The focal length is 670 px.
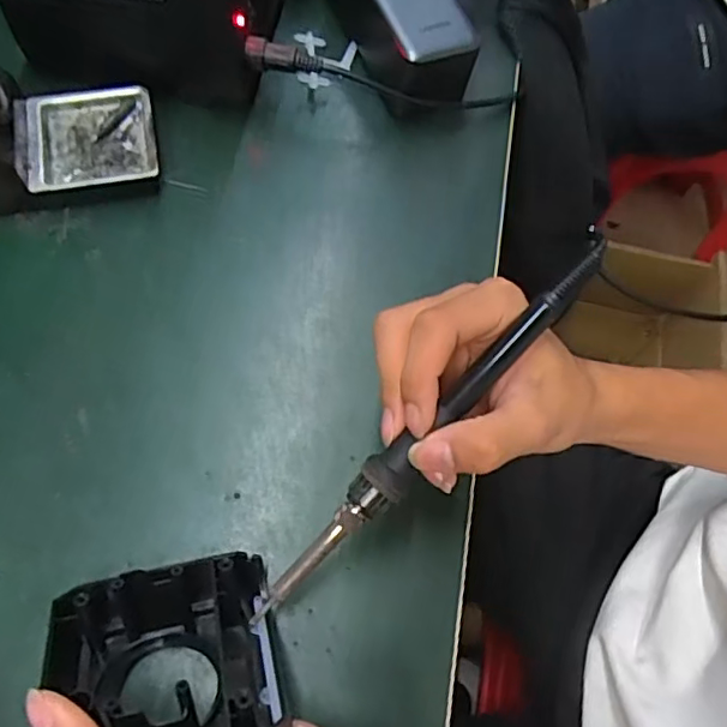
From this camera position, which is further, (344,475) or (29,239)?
(29,239)

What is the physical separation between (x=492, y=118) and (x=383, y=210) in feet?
0.331

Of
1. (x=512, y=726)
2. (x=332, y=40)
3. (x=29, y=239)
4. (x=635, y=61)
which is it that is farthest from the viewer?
(x=635, y=61)

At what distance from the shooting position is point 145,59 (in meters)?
0.406

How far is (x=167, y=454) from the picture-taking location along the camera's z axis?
34.2 cm

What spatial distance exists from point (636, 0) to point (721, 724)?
705mm

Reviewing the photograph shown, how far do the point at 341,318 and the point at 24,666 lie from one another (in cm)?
22.8

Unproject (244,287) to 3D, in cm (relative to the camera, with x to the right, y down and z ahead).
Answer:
(-6.8, -4.3, 38.2)

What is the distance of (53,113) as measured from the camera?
406mm

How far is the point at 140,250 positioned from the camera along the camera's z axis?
388 mm

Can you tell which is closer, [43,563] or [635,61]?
[43,563]

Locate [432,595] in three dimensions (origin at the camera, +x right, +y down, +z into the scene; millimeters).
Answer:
(34, 113, 328)

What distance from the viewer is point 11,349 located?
0.362 m

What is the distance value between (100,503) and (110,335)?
91 millimetres

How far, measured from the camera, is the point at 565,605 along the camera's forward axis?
0.548 meters

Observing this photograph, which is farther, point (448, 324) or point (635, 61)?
point (635, 61)

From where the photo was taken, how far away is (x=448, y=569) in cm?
33.2

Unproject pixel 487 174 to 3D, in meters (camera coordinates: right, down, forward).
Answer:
(0.079, -0.121, 0.430)

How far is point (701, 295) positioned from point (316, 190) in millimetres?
591

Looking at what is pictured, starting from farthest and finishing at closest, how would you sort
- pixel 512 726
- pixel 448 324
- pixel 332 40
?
pixel 512 726, pixel 332 40, pixel 448 324

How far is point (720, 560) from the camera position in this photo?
0.405m

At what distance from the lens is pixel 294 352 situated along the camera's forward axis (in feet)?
1.213

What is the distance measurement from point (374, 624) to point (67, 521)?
0.157 metres
